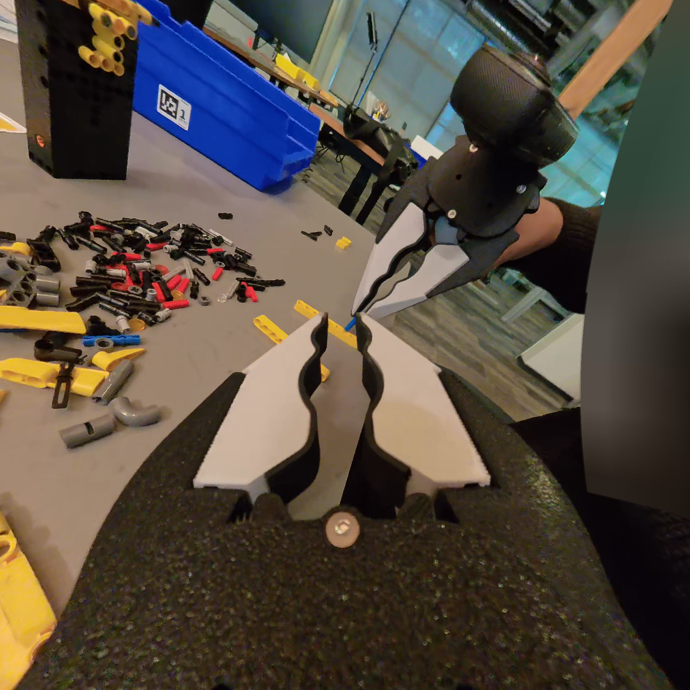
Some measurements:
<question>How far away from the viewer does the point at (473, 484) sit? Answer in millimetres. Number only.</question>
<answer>64</answer>
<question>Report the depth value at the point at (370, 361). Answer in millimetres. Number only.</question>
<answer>103</answer>
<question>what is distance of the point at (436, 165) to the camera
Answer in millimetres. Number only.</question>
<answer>209</answer>
